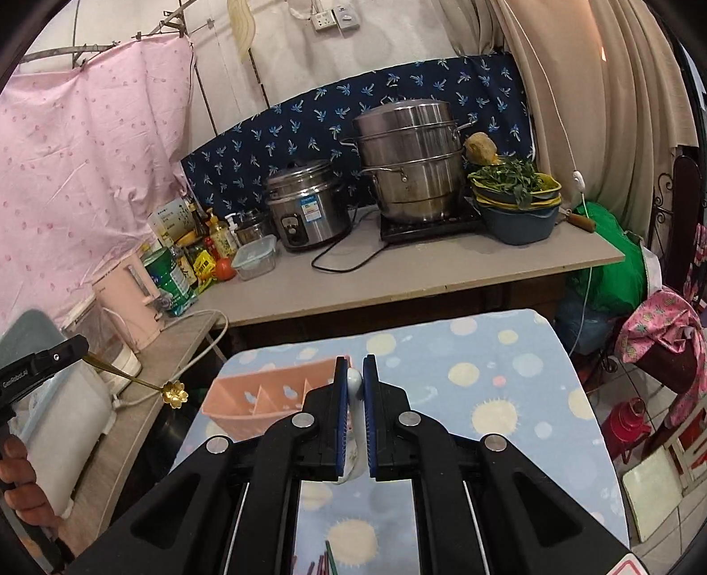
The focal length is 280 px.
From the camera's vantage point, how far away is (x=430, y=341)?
460 mm

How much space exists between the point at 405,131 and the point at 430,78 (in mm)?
452

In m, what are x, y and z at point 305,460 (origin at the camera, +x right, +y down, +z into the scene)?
(-0.013, 0.044, 0.061)

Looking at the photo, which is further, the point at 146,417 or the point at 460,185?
the point at 460,185

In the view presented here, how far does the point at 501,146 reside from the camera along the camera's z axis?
30.54 inches

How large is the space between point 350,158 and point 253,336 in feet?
2.370

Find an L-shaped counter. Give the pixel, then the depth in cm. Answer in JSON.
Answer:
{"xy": [422, 274], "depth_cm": 59.1}

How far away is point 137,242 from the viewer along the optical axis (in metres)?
0.803

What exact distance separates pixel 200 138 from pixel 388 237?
1.049 m

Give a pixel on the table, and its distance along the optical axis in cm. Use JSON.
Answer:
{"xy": [511, 400], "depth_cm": 31.2}

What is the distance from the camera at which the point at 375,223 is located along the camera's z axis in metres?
0.940

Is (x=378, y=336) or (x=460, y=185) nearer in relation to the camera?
(x=378, y=336)

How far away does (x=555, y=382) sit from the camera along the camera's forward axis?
303mm

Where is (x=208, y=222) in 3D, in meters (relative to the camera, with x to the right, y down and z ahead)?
(-0.582, -0.264, 0.986)

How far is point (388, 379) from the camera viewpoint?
0.420 m

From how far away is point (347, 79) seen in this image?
0.789 metres

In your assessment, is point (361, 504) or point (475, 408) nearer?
point (361, 504)

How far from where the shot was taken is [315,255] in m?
0.842

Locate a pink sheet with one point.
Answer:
[87,154]

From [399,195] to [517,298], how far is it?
1.373 feet
